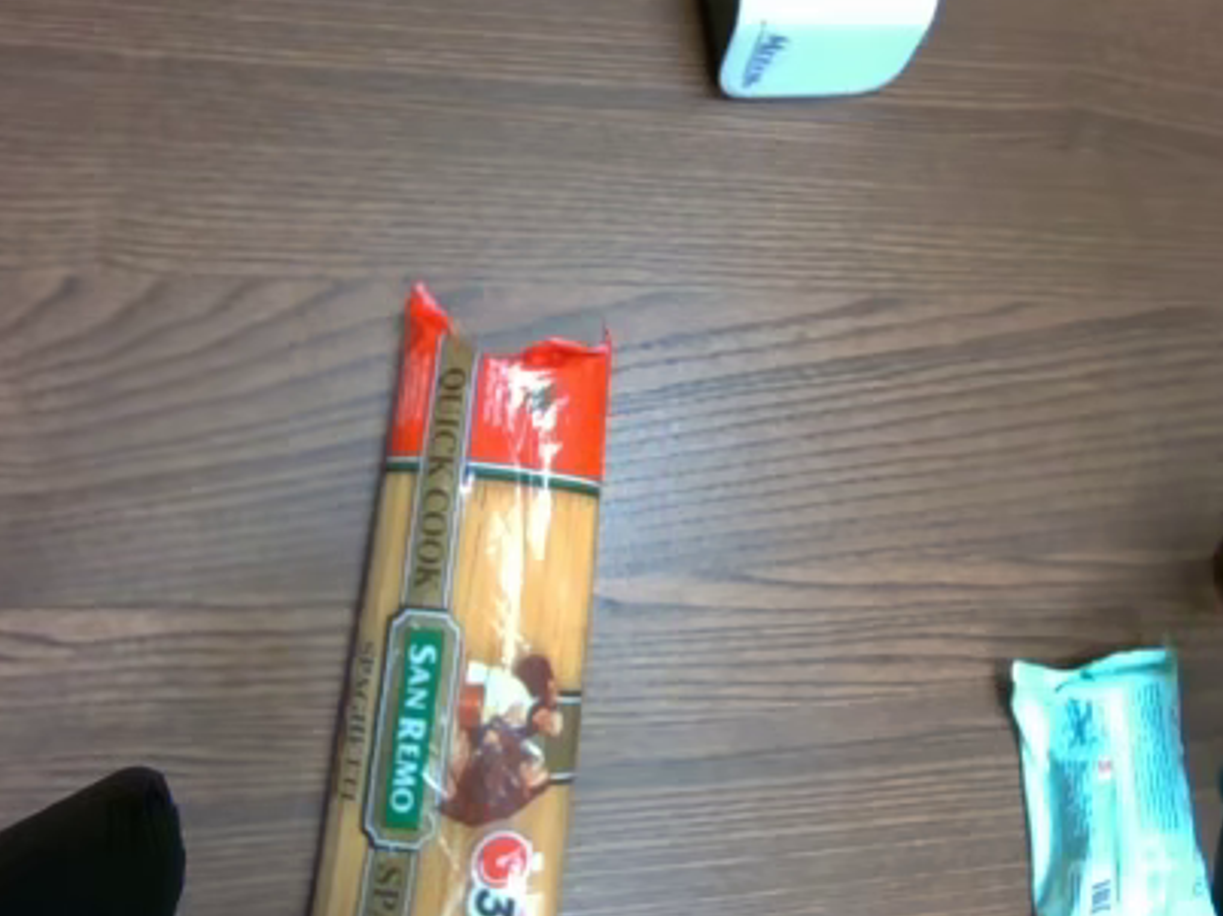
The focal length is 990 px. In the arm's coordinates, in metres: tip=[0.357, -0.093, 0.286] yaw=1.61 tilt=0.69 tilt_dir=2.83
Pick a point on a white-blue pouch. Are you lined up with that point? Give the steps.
White-blue pouch: pixel (1121, 890)
Spot straight below the gripper: (475, 703)
Gap right in the image ≈ 0.279 m
Gap up in the image ≈ -0.082 m
Image right, in the arm's axes = (cos(yaw), sin(yaw)) = (cos(1.61), sin(1.61)) = (-0.039, 0.999)
Image up, in the arm's axes = (-sin(yaw), cos(yaw)) = (-0.999, -0.039)
Move = gap right · image right + gap up · image up = 0.279 · (-0.039, 0.999) + (-0.082) · (-0.999, -0.039) = (0.071, 0.282) m
New position = tip + move = (0.357, -0.093) + (0.071, 0.282) = (0.428, 0.189) m
Length of the move = √(0.071² + 0.282²) = 0.291 m
Lined up (within 0.02 m)? 0.291 ≥ 0.02, so no
